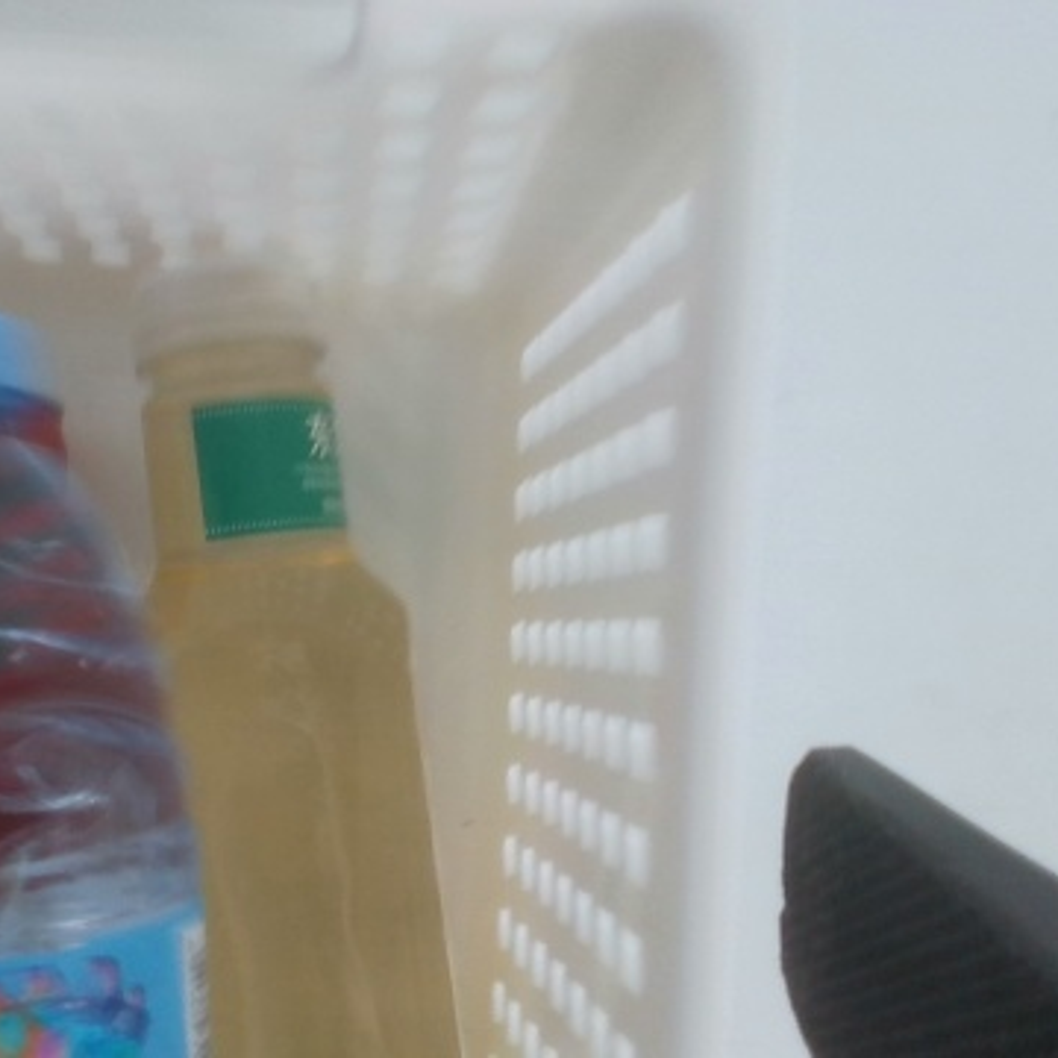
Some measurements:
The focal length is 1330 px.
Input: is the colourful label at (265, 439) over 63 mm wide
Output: no
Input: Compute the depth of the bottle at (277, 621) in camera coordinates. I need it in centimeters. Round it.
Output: Its depth is about 26 cm.
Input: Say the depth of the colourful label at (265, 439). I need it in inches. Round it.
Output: Its depth is about 10 in.
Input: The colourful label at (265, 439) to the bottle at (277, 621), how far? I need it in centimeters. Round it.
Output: Roughly 4 cm.
